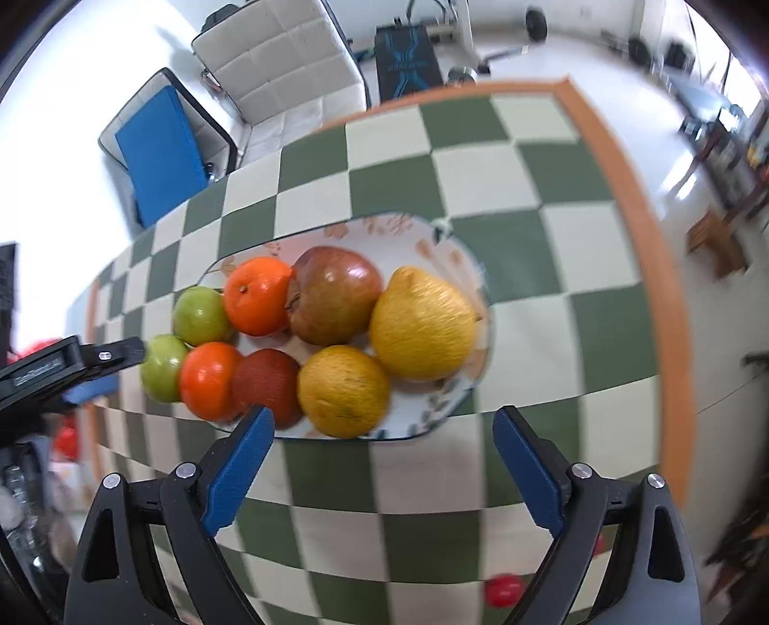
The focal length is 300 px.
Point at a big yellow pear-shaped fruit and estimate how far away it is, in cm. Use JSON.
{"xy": [423, 324], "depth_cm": 14.6}
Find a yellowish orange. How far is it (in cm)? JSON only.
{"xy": [344, 391], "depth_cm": 15.4}
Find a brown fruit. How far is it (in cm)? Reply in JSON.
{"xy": [267, 387], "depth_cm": 17.6}
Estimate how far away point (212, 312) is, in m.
0.21
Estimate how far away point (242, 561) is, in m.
0.22
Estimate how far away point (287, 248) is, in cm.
23.0
